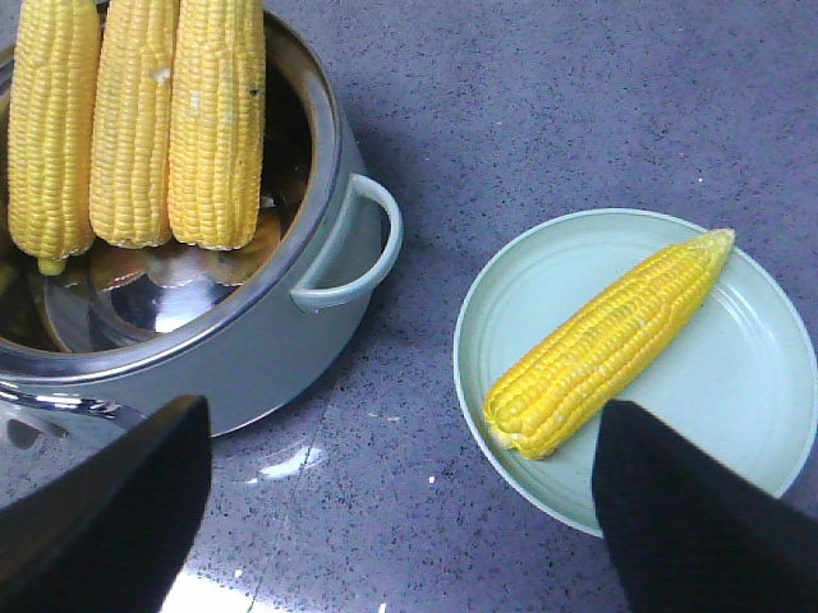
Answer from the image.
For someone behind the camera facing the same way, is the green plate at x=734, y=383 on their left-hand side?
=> no
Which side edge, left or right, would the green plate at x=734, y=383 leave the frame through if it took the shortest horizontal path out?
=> right
